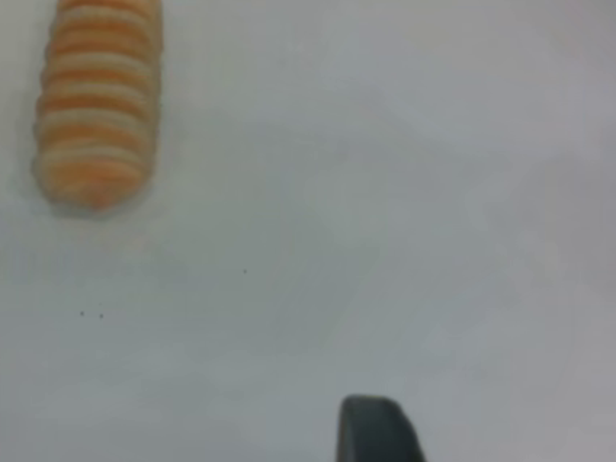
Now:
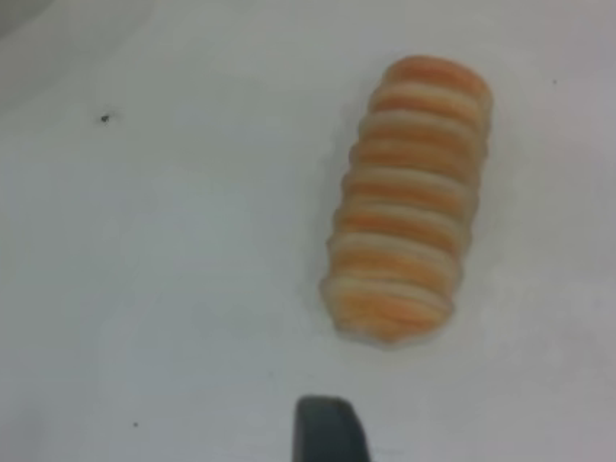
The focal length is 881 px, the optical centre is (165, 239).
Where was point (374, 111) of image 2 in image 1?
[61, 11]
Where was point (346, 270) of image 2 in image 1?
[52, 145]
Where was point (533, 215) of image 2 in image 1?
[208, 97]
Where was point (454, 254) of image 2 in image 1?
[145, 121]
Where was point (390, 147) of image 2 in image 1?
[78, 37]
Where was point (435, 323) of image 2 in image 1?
[136, 179]
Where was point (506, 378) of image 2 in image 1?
[203, 228]
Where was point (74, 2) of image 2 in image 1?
out of view
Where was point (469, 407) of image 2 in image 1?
[176, 256]
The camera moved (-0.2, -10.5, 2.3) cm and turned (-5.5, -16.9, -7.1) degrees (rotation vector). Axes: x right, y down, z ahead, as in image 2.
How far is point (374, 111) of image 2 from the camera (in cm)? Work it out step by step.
Same point in image 1: (61, 11)
Lens distortion: small
With the camera's turn undone = (61, 11) rotated by (5.5, 16.9, 7.1) degrees = (359, -81)
Shift in y = -81 - 111 = -192 px
Pixels from centre = -81 - 239 = -320 px
Depth = (focal length * move down - pixels from centre * move ahead) / shift = (881 * (-10.5) - (-320) * 2.3) / (-192) = (-9250.5 - (-736)) / (-192) = -8514.5 / (-192) = 44.3 cm
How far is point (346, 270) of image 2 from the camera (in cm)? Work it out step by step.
Same point in image 1: (52, 145)
Lens distortion: small
With the camera's turn undone = (52, 145) rotated by (5.5, 16.9, 7.1) degrees = (332, 60)
Shift in y = 60 - 270 = -210 px
Pixels from centre = 60 - 239 = -179 px
Depth = (focal length * move down - pixels from centre * move ahead) / shift = (881 * (-10.5) - (-179) * 2.3) / (-210) = (-9250.5 - (-411.7)) / (-210) = -8838.8 / (-210) = 42.1 cm
